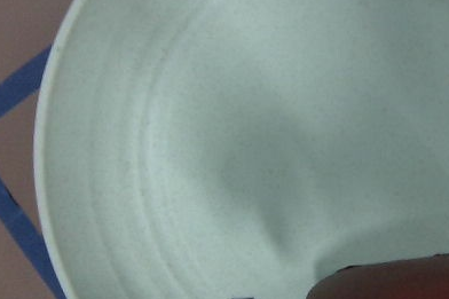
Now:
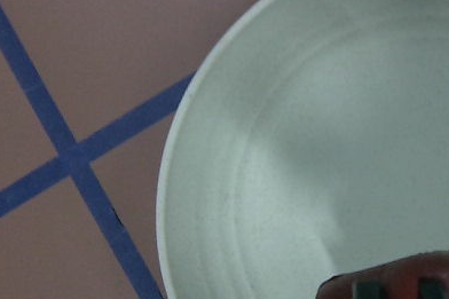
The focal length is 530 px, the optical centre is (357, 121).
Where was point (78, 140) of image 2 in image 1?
out of view
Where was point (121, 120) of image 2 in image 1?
[4, 86]
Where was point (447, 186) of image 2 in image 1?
[382, 136]
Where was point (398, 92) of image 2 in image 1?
[317, 29]
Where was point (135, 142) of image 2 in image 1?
[23, 111]
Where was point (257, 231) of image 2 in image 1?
[168, 203]
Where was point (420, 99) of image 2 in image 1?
[344, 35]
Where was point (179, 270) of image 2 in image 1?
[74, 254]
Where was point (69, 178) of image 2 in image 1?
out of view
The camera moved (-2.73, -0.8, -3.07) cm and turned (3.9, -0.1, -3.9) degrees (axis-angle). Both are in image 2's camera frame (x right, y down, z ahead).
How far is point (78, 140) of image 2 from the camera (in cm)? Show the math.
In image 1: out of view, so can't triangulate
Depth by eye ≈ 22.5 cm
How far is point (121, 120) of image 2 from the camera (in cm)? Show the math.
In image 1: (4, 86)
Lens distortion: small
Corrected for the turn = (4, 86) rotated by (-3.9, 0.1, 3.9) degrees = (9, 98)
Disparity in x = 9 − 121 = -112 px
Pixels from centre = 9 − 357 = -348 px
Depth = (focal length × move right − pixels from centre × move ahead) / disparity = (530 × (-2.73) − (-348) × (-3.07)) / (-112) = (-1446.9 − 1068.36) / (-112) = -2515.26 / (-112) = 22.5 cm
